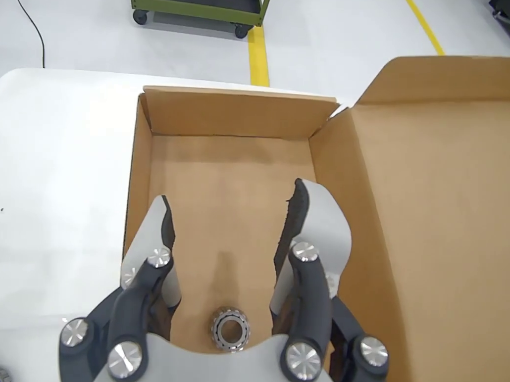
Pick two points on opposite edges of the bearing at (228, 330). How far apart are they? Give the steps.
Real span ≈ 3.4 cm
Opposite edges: (211, 330), (249, 330)
Span in pixels = 249 - 211 = 38 px
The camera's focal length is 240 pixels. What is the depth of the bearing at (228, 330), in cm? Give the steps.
Depth = focal length · real span / span in pixels = 240 · 3.4 / 38 = 21.5 cm
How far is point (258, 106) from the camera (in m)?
0.250
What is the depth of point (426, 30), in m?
1.554
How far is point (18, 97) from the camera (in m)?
0.286
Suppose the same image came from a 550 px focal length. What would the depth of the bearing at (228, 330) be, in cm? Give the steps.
Depth = focal length · real span / span in pixels = 550 · 3.4 / 38 = 49.2 cm
